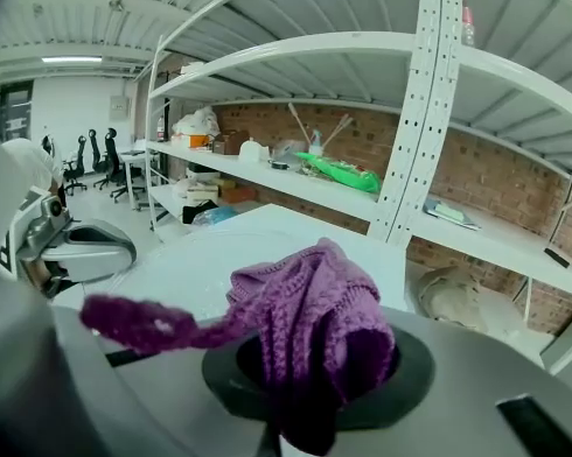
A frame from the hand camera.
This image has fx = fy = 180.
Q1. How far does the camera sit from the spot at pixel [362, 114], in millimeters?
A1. Approximately 846 millimeters

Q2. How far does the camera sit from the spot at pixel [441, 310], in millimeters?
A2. Approximately 438 millimeters

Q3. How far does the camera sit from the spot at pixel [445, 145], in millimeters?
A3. Approximately 628 millimeters

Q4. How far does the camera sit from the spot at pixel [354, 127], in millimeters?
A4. Approximately 905 millimeters

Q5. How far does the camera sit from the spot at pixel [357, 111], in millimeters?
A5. Approximately 853 millimeters

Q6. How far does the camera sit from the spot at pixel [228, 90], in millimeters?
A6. Approximately 994 millimeters

